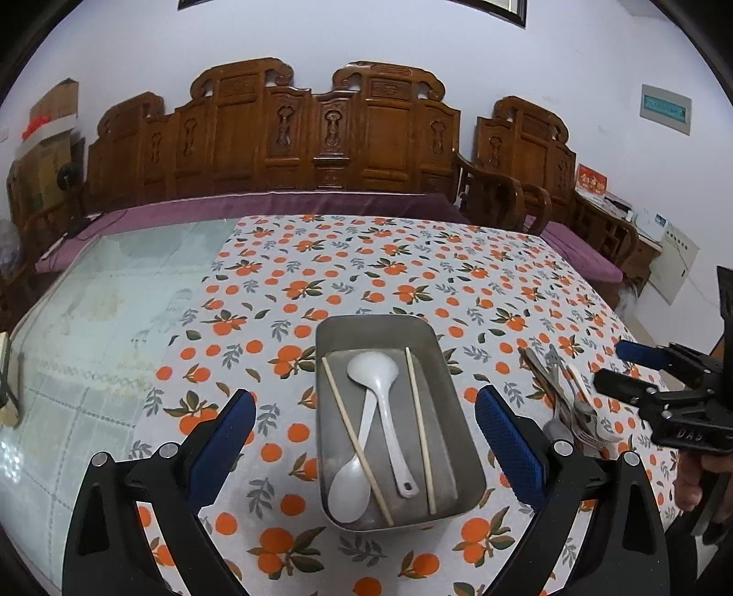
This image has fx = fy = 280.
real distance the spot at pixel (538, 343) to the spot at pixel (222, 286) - 0.49 m
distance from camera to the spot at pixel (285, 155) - 1.08 m
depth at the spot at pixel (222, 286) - 0.40 m
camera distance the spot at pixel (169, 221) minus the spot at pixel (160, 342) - 0.56 m
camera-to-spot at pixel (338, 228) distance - 0.59 m
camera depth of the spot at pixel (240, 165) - 1.07 m
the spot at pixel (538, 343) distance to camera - 0.37 m
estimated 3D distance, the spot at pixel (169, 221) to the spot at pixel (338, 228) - 0.78 m
